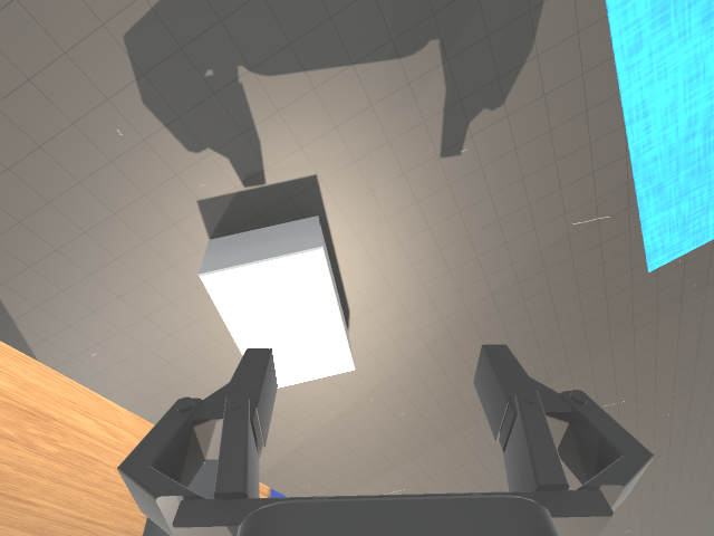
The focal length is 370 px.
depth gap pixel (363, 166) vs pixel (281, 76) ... 2.7 cm
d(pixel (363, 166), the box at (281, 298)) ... 7.2 cm
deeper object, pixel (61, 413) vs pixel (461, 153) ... pixel (61, 413)
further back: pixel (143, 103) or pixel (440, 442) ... pixel (440, 442)
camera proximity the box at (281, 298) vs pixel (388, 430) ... the box at (281, 298)
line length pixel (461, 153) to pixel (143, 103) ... 13.6 cm
